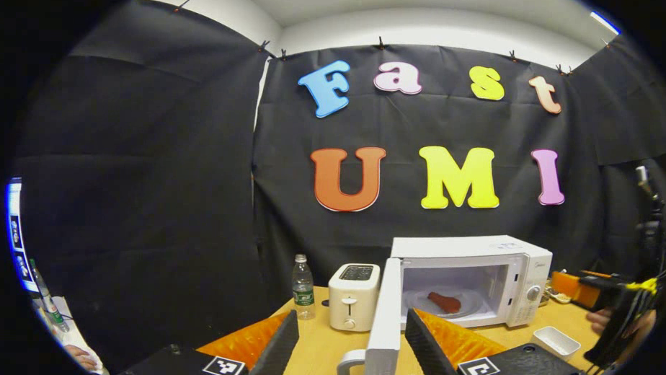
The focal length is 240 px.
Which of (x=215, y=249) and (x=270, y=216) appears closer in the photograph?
(x=215, y=249)

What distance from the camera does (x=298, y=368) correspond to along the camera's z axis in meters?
0.31

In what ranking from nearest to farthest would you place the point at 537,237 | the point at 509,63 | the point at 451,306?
1. the point at 451,306
2. the point at 537,237
3. the point at 509,63

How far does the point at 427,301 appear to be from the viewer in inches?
20.22

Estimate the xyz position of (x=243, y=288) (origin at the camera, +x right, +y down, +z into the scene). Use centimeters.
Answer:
(-36.6, 43.6, 78.4)

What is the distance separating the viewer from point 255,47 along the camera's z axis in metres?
0.92

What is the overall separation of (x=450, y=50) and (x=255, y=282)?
5.159 ft

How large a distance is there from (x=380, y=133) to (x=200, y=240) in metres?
0.83

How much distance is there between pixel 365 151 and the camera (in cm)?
91.8

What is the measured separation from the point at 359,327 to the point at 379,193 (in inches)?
22.25

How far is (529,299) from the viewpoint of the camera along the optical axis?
0.32 meters

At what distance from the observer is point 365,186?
0.89m

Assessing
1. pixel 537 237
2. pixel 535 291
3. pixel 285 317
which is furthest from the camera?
pixel 537 237

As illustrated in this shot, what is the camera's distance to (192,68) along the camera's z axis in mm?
659

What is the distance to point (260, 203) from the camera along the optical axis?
92.2 centimetres

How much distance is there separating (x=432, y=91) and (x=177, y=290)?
4.446ft

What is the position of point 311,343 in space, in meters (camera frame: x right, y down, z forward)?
(-0.061, 0.397, 0.410)

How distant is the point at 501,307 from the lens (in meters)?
0.37

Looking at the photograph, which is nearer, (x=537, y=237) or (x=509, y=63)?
(x=537, y=237)

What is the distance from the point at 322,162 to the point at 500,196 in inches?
29.60

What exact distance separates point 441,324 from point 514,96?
4.054 feet

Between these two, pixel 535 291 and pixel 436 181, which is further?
pixel 436 181

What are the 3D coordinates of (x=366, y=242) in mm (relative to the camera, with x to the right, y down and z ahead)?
(126, 238, 847)
